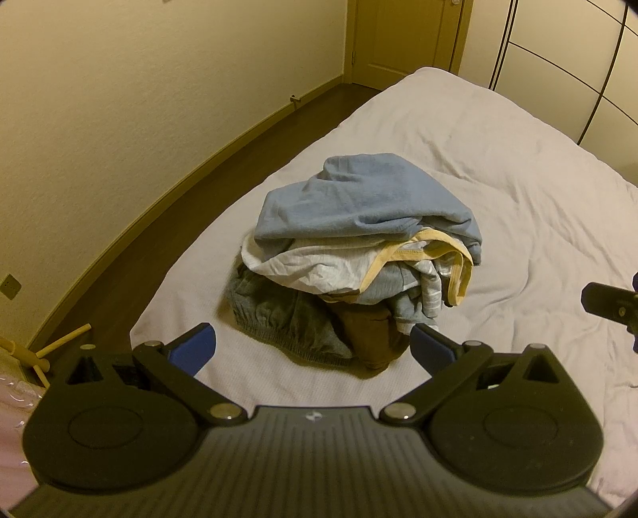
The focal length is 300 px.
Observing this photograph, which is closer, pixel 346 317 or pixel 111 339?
pixel 346 317

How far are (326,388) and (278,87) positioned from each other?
7.109 ft

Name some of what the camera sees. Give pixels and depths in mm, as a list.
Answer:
- white bed sheet (518, 223): 565 mm
- brown garment (371, 338): 313 mm
- wall (119, 120): 1065 mm
- gathered hem (279, 322): 344 mm
- blue garment (358, 199): 297 mm

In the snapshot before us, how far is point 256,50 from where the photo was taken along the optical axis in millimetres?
1521

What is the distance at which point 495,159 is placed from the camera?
671mm

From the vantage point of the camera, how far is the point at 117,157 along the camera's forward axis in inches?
46.03

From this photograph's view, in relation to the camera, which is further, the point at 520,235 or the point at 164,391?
the point at 520,235

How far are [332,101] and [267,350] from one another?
255.6 cm

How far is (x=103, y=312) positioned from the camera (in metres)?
1.264

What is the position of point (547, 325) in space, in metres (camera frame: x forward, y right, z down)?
(0.437, 0.437, 0.115)

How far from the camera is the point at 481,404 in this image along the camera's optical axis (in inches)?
2.31

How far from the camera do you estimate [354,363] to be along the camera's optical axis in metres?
0.362

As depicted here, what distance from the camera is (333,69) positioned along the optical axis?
2307 millimetres

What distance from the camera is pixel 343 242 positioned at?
0.969 ft

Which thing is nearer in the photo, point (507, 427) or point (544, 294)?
point (507, 427)

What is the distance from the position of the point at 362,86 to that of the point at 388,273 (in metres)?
2.948

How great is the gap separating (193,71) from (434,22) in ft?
6.503

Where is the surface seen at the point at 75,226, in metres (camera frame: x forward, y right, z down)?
(1.119, -1.234, -0.199)
